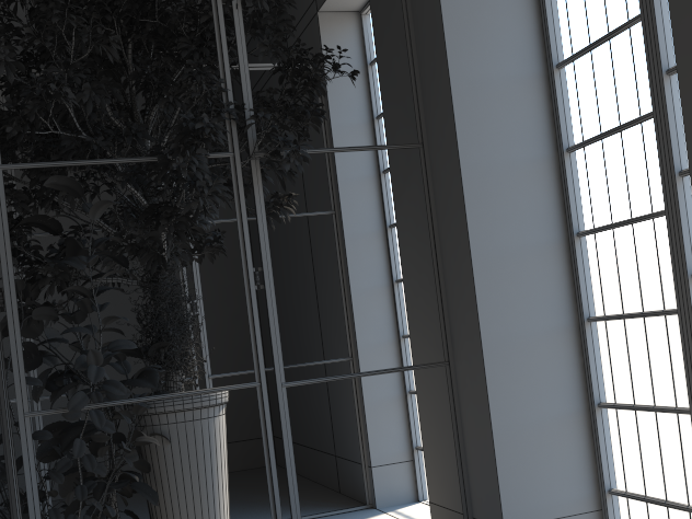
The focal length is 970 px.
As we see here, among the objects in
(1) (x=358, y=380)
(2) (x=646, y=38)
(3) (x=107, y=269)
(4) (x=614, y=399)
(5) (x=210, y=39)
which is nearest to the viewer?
(2) (x=646, y=38)

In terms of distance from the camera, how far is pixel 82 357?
14.5ft

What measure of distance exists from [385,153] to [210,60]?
7.76 feet

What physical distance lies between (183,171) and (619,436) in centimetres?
240

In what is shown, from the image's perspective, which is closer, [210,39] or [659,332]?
[659,332]

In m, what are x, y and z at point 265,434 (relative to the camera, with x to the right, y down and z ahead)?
(-0.39, 0.84, 4.66)

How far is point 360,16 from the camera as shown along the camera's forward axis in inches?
296

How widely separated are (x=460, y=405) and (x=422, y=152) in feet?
4.32

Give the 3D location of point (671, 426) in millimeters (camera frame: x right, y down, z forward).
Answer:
(1417, 725, 4138)

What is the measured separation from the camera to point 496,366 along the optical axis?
461 centimetres

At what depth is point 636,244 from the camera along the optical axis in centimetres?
429

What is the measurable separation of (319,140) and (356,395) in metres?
2.03

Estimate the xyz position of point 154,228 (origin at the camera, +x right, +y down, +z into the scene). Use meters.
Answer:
(-0.98, -0.16, 5.07)

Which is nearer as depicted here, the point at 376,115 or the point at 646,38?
the point at 646,38

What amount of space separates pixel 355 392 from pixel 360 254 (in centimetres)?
104

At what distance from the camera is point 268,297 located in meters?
4.72

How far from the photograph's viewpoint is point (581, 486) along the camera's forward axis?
4.68 metres

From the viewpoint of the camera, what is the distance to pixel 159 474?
5.26 metres

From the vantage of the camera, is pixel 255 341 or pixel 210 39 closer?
pixel 255 341

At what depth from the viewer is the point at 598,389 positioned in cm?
470

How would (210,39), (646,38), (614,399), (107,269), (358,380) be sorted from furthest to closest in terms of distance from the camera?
(358,380) → (107,269) → (210,39) → (614,399) → (646,38)

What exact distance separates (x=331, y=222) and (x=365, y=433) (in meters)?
1.65

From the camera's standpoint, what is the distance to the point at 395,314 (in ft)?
24.2
